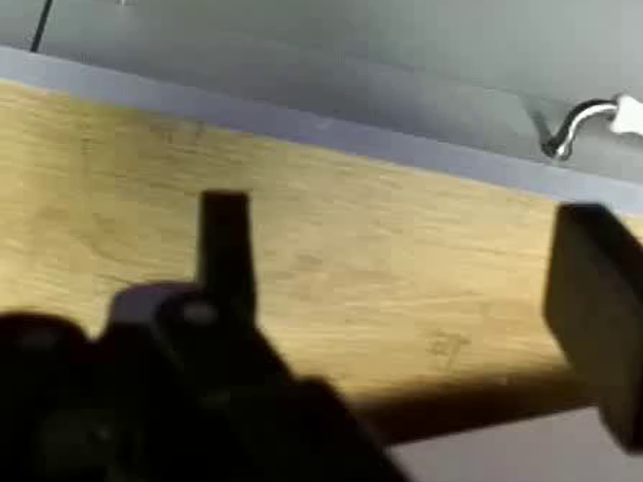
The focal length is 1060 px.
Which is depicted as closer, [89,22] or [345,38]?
[89,22]

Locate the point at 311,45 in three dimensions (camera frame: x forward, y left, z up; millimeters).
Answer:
(506, 5, 94)

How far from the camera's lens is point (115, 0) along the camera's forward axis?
46.6cm

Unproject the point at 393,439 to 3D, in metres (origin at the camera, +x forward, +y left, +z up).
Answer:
(0.455, -0.029, -0.082)

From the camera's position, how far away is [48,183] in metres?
0.379

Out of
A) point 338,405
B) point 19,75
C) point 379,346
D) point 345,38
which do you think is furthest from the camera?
point 345,38

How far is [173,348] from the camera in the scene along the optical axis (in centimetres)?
11.9

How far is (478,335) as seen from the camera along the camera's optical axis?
0.438m

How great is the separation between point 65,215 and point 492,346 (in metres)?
0.180

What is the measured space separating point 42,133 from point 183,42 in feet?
0.346

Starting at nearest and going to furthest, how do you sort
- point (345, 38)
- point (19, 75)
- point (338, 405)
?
point (338, 405)
point (19, 75)
point (345, 38)

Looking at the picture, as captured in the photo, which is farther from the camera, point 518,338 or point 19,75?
point 518,338

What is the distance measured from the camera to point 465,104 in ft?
1.689

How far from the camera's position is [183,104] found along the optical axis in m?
0.380

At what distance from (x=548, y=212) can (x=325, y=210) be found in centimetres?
8.5

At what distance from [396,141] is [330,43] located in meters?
0.129

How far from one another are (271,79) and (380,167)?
8.2cm

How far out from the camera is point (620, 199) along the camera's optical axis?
0.428 meters

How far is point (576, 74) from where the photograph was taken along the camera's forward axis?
0.595 m

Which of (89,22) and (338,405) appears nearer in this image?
(338,405)

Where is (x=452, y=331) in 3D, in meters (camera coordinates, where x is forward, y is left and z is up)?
(0.436, -0.051, -0.036)

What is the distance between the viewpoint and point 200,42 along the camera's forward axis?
46.0cm

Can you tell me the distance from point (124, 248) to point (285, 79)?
111mm
